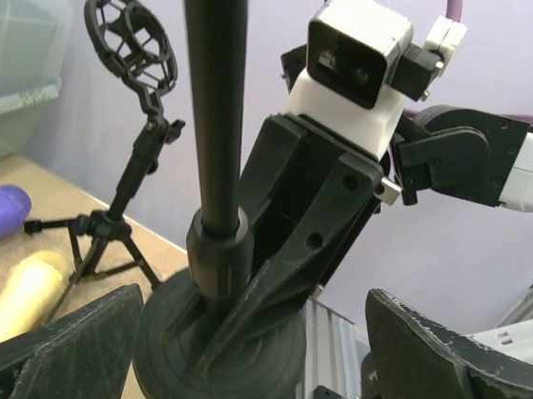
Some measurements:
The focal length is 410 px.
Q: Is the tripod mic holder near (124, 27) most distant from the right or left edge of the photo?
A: right
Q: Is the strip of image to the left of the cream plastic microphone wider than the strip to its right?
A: no
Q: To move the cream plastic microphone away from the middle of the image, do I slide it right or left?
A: left
